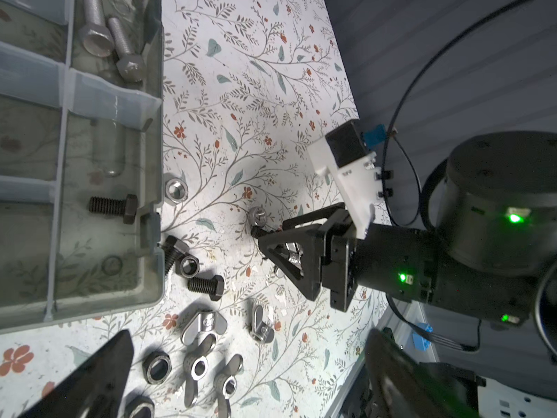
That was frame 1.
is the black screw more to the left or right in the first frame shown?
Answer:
left
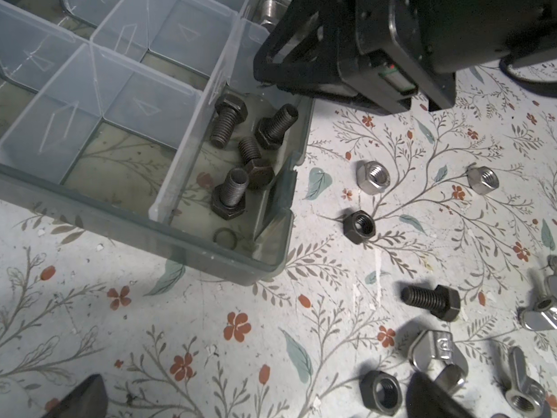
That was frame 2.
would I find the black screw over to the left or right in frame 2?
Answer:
right
